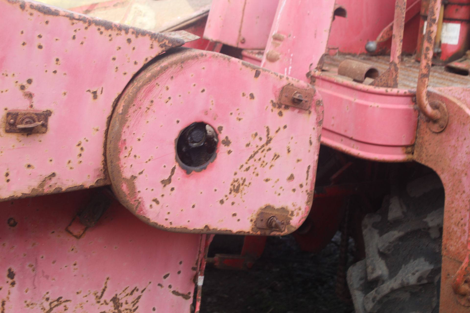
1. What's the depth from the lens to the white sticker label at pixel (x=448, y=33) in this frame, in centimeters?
Approx. 252.2cm
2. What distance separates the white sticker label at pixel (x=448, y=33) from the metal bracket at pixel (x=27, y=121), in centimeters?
Approx. 157.4cm
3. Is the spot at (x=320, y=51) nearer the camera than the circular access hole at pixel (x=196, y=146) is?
No
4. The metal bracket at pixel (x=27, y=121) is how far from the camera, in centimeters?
Approx. 155.4cm
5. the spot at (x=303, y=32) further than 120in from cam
No
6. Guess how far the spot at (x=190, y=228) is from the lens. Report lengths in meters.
Approx. 1.781m
